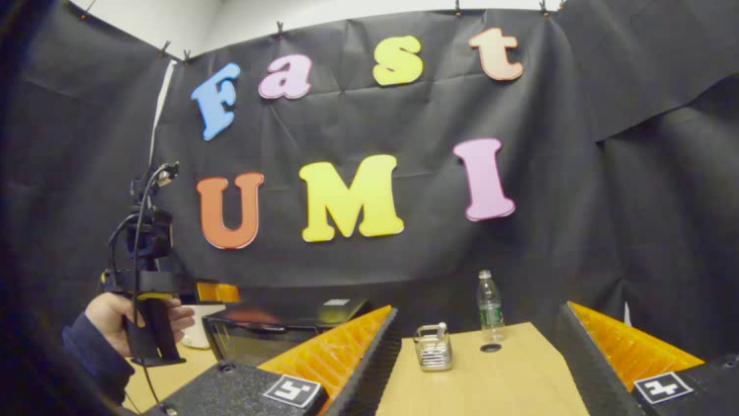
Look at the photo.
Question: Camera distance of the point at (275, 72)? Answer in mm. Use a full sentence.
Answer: The depth of the point at (275, 72) is 1289 mm.

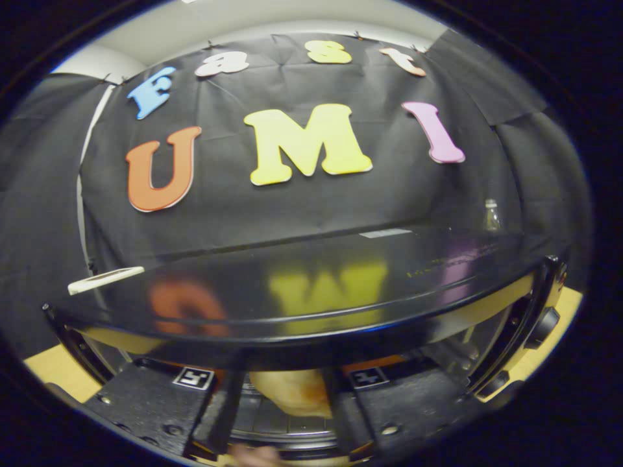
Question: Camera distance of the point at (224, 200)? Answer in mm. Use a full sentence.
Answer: The depth of the point at (224, 200) is 554 mm.

